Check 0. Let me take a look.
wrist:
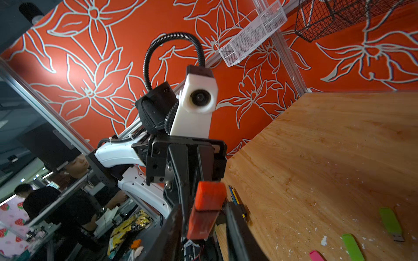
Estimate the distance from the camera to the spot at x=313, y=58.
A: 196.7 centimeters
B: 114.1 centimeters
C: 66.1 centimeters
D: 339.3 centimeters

C: 66.1 centimeters

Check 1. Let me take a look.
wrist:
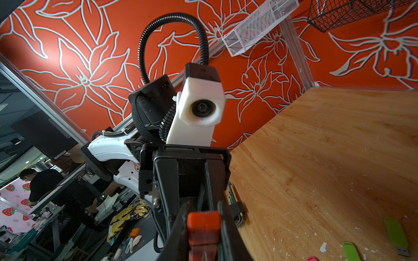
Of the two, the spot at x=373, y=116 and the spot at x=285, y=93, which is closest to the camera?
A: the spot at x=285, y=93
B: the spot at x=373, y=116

B: the spot at x=373, y=116

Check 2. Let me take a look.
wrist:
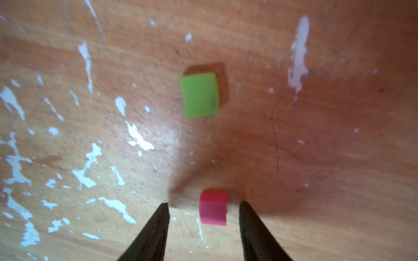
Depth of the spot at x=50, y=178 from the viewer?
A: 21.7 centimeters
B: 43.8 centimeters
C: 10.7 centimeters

C: 10.7 centimeters

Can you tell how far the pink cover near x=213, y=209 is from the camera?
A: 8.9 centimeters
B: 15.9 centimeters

A: 8.9 centimeters

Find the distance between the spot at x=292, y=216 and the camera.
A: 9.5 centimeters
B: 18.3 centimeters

A: 9.5 centimeters

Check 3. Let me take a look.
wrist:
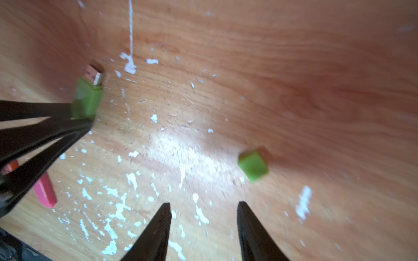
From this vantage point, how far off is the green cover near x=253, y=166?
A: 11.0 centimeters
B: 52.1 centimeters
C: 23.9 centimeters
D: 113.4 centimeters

A: 11.0 centimeters

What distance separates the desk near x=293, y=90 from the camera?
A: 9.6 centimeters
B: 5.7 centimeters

A: 9.6 centimeters

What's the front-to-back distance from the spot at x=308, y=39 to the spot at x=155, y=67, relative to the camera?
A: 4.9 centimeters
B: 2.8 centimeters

B: 2.8 centimeters

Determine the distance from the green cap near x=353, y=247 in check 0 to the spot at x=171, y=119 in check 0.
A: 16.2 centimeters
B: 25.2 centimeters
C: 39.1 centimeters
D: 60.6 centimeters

C: 39.1 centimeters

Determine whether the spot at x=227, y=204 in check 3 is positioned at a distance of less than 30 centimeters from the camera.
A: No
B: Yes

B: Yes

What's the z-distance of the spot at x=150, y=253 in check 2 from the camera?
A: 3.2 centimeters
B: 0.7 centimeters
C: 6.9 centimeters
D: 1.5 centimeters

C: 6.9 centimeters

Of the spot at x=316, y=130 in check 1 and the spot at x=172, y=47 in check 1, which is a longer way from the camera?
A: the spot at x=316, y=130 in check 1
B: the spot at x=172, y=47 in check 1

B: the spot at x=172, y=47 in check 1

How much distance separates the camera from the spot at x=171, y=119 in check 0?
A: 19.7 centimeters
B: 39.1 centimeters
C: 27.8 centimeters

A: 19.7 centimeters

